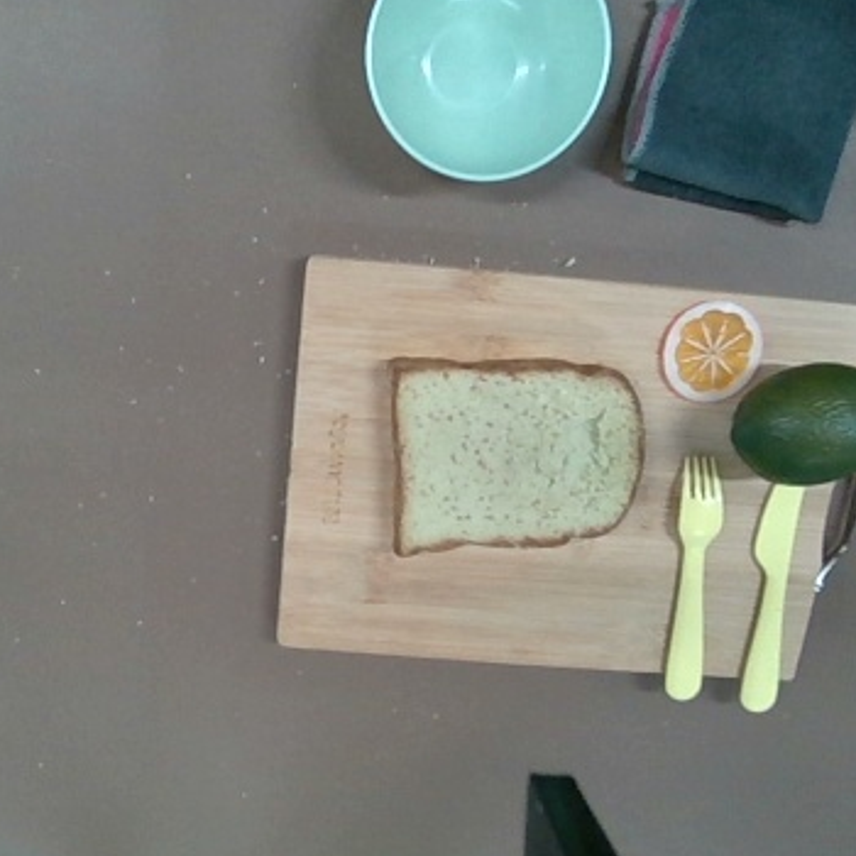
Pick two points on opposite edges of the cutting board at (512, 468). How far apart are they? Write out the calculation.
Physical size ≈ 28.1 cm
Edge pixels: (292, 451), (765, 489)
Size in pixels = sqrt((765 - 292)^2 + (489 - 451)^2) = 475 px
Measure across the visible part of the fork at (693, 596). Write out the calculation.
Physical size ≈ 15.4 cm
Edge pixels: (685, 699), (705, 457)
Size in pixels = sqrt((705 - 685)^2 + (699 - 457)^2) = 243 px
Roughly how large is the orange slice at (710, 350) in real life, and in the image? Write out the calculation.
Physical size ≈ 5.7 cm
Edge pixels: (661, 350), (761, 350)
Size in pixels = 761 - 661 = 100 px
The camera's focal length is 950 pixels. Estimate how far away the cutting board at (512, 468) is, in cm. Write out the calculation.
Distance = focal length * physical size / size in pixels = 950 * 28.1 / 475 = 56.2 cm
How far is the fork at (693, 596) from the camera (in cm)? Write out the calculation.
Distance = focal length * physical size / size in pixels = 950 * 15.4 / 243 = 60.2 cm
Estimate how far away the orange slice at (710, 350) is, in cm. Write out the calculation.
Distance = focal length * physical size / size in pixels = 950 * 5.7 / 100 = 54.1 cm
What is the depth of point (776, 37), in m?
0.488
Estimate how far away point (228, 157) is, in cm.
52.2
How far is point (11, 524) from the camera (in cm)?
57.8
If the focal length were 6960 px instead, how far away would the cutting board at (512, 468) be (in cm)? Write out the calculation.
Distance = focal length * physical size / size in pixels = 6960 * 28.1 / 475 = 411.7 cm
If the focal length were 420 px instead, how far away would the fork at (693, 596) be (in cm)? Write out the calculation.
Distance = focal length * physical size / size in pixels = 420 * 15.4 / 243 = 26.6 cm
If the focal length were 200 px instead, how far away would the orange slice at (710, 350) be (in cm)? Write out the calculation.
Distance = focal length * physical size / size in pixels = 200 * 5.7 / 100 = 11.4 cm
